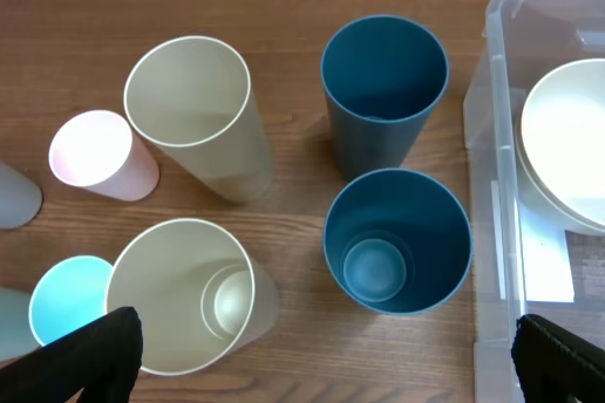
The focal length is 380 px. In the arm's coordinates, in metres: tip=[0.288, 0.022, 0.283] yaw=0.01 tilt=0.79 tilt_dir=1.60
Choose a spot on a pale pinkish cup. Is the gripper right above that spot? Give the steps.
Pale pinkish cup: pixel (101, 162)
Going straight down, the gripper lands at: (335, 326)
Error right in the picture ≈ -0.229 m
Error up in the picture ≈ 0.147 m
Picture right, in the arm's axes = (cos(yaw), sin(yaw)) = (cos(0.01), sin(0.01)) = (1.000, 0.010)
Picture up, in the arm's axes = (-sin(yaw), cos(yaw)) = (-0.010, 1.000)
Move = error right × picture right + error up × picture up = -0.229 × (1.000, 0.010) + 0.147 × (-0.010, 1.000) = (-0.230, 0.145) m
Goal = tip + move = (0.288, 0.022) + (-0.230, 0.145) = (0.058, 0.167) m
Length of the move = √((-0.230)² + 0.145²) = 0.272 m
Lined up (within 0.02 m)? 0.272 ≥ 0.02, so no
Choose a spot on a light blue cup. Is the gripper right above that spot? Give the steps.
Light blue cup: pixel (67, 301)
Going straight down, the gripper lands at: (335, 326)
Error right in the picture ≈ -0.240 m
Error up in the picture ≈ 0.016 m
Picture right, in the arm's axes = (cos(yaw), sin(yaw)) = (cos(0.01), sin(0.01)) = (1.000, 0.010)
Picture up, in the arm's axes = (-sin(yaw), cos(yaw)) = (-0.010, 1.000)
Move = error right × picture right + error up × picture up = -0.240 × (1.000, 0.010) + 0.016 × (-0.010, 1.000) = (-0.240, 0.014) m
Goal = tip + move = (0.288, 0.022) + (-0.240, 0.014) = (0.048, 0.036) m
Length of the move = √((-0.240)² + 0.014²) = 0.240 m
Lined up (within 0.02 m)? 0.240 ≥ 0.02, so no
